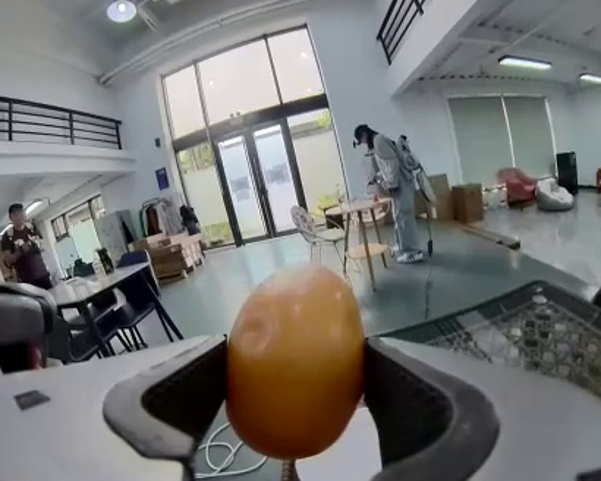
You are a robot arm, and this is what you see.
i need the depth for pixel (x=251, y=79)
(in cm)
380.0 cm
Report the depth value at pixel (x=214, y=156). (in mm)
4252 mm
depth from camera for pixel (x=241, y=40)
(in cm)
349.5 cm
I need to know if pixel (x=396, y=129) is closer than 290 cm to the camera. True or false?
false
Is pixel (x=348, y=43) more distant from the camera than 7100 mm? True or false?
false
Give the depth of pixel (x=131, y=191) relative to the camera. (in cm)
419.0 cm
